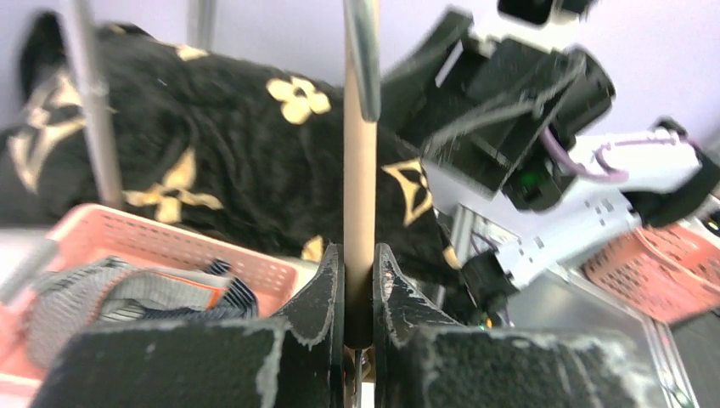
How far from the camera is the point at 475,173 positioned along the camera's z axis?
0.757 feet

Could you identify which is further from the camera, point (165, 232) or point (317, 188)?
point (317, 188)

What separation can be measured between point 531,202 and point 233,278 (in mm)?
392

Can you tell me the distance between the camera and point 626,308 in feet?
2.896

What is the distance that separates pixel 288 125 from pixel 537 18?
373 millimetres

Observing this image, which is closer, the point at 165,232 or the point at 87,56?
the point at 87,56

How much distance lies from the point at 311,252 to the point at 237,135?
217 mm

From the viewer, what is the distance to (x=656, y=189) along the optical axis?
0.444m

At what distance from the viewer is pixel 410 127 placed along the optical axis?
27.6 cm

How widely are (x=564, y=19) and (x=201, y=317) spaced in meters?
0.462

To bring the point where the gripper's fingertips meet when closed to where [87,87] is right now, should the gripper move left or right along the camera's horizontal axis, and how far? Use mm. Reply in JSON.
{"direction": "left", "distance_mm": 270}

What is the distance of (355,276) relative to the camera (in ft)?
0.359

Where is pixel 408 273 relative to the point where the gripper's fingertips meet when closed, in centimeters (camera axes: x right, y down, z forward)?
(8.0, 10.4, 51.4)

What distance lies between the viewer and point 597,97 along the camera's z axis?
11.75 inches

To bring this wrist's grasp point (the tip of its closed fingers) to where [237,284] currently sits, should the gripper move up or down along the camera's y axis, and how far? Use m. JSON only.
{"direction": "down", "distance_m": 0.090}

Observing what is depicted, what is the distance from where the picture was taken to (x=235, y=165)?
0.502 metres

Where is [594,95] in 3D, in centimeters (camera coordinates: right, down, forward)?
(18.7, -8.9, 29.6)

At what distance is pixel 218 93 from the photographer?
0.515m

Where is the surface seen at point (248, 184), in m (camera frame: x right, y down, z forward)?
(-0.165, -0.029, 0.516)

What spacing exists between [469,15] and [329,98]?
376 mm

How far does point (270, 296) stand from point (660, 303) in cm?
88.9

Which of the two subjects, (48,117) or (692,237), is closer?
(48,117)

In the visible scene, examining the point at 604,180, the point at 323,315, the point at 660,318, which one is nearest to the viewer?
the point at 323,315

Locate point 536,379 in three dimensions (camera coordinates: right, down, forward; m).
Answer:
(0.015, 0.015, 0.031)

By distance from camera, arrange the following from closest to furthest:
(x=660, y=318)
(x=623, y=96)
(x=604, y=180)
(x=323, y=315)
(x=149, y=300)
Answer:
(x=323, y=315)
(x=604, y=180)
(x=149, y=300)
(x=623, y=96)
(x=660, y=318)

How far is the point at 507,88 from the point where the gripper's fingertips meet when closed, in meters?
0.166

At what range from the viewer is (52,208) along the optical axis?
45.7cm
